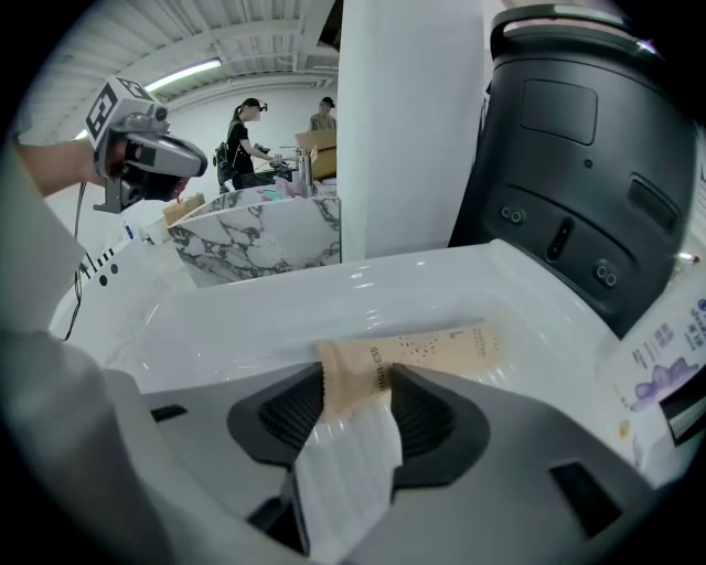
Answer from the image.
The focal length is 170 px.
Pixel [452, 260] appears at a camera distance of 7.8 in.
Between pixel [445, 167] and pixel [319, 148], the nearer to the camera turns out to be pixel [445, 167].
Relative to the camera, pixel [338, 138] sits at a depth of 13.0 in.
